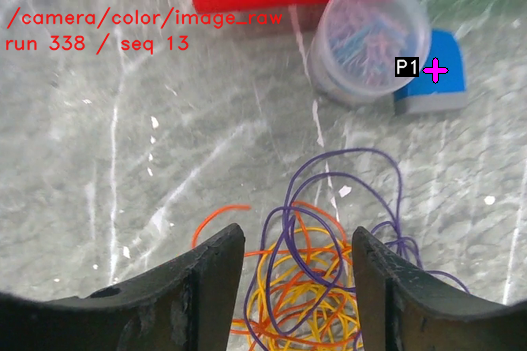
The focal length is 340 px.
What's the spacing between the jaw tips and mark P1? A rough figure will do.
That's about 14 cm.
